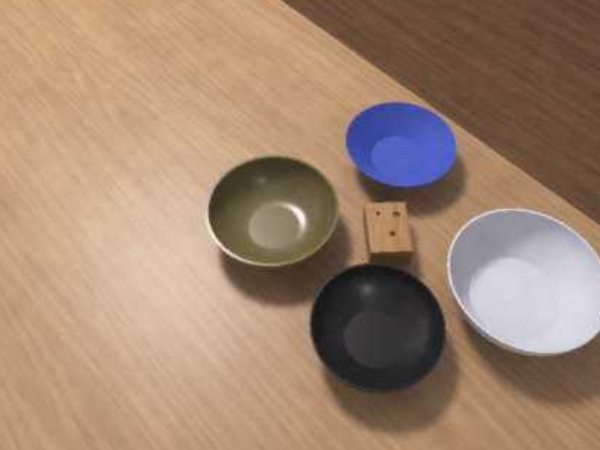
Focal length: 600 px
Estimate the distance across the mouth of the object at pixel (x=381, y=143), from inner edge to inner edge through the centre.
12.5 centimeters

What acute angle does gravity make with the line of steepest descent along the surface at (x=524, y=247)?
44°

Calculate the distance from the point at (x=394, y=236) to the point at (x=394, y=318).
8.3 centimeters

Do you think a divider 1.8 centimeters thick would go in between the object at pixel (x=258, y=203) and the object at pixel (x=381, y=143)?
Yes

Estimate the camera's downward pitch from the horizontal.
57°

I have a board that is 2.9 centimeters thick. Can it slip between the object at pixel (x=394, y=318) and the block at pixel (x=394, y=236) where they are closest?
No

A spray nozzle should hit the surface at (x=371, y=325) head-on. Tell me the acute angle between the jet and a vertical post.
0°

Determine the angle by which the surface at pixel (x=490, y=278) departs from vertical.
90°

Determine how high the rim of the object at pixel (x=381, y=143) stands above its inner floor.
2.7 centimeters

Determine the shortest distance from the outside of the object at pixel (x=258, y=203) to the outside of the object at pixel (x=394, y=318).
3.0 centimeters

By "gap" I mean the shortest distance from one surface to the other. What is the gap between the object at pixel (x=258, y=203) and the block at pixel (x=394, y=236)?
3.1 centimeters

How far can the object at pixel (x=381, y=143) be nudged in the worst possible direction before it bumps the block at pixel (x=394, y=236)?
1.7 centimeters

